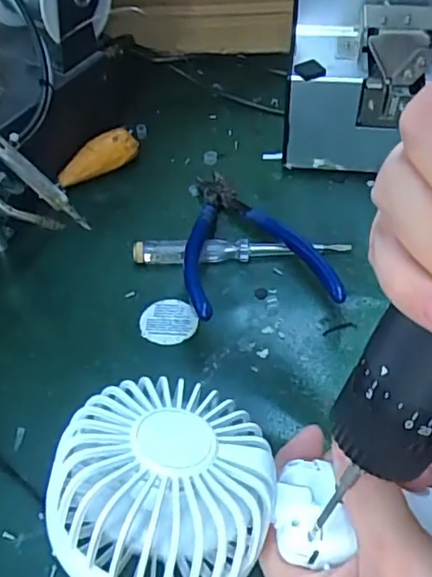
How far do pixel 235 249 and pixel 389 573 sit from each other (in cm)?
21.7

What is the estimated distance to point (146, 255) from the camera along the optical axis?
36.8 cm

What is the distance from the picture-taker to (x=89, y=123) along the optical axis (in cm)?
43.9

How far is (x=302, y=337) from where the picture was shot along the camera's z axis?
1.120 ft

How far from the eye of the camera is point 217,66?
488 millimetres

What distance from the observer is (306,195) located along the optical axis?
0.41 m

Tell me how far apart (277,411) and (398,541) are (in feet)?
0.37

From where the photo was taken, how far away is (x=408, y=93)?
358 mm

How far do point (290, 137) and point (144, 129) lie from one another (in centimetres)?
12.5

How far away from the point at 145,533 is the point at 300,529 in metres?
0.06

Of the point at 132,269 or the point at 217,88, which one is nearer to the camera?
the point at 132,269

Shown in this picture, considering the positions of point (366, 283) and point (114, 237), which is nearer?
point (366, 283)

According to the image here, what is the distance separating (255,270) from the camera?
1.220 feet

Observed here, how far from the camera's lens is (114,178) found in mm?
427

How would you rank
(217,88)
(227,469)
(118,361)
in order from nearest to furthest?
(227,469)
(118,361)
(217,88)

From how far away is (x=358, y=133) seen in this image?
387 millimetres

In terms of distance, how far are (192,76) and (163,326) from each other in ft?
0.80

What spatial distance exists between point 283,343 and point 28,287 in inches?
6.67

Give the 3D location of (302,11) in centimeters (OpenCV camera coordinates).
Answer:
(5.9, -18.7, 37.9)

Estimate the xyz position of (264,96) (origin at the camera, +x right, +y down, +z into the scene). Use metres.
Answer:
(0.041, -0.163, 0.477)

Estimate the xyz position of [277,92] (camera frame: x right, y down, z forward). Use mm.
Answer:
(52, -166, 479)

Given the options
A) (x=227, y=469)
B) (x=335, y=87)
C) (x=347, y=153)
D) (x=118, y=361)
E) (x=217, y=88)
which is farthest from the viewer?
(x=217, y=88)

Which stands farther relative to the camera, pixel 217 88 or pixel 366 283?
pixel 217 88
